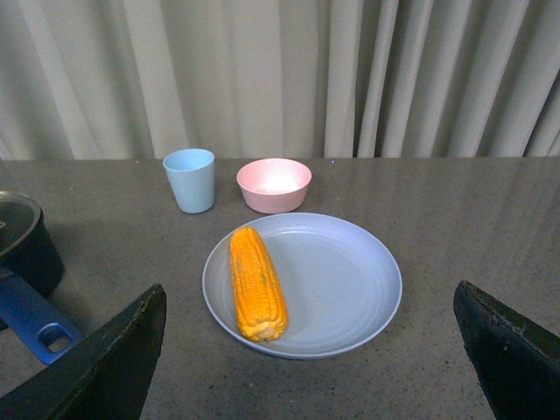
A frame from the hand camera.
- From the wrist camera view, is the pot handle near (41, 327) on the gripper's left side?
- yes
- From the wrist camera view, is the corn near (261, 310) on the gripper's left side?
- yes
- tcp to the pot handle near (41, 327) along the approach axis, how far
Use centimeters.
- 10.6 centimeters
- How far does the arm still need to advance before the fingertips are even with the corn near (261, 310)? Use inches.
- 6.5 inches
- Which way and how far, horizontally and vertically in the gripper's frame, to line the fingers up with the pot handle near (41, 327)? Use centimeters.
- left 18.9 centimeters and down 13.5 centimeters
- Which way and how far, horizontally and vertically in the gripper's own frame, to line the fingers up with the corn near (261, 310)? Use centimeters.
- left 2.7 centimeters and down 17.6 centimeters
